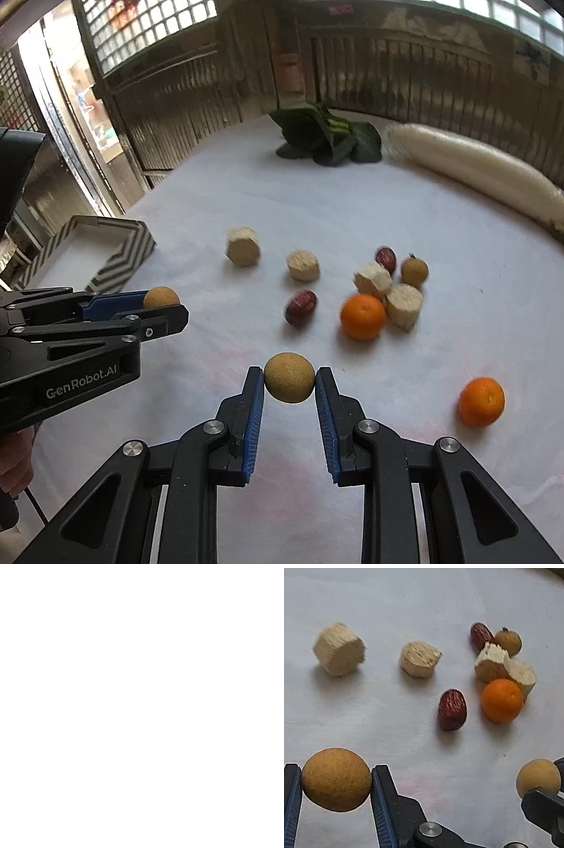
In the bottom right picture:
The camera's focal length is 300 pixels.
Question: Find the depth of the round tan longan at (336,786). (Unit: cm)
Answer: 10.5

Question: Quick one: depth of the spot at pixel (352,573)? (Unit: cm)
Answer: 24.4

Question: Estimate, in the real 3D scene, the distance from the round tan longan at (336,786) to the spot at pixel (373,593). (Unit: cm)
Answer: 18.7

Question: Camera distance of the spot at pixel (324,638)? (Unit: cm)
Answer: 17.0

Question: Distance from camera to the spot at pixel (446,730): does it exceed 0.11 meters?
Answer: Yep

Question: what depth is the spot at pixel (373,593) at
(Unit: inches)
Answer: 9.4

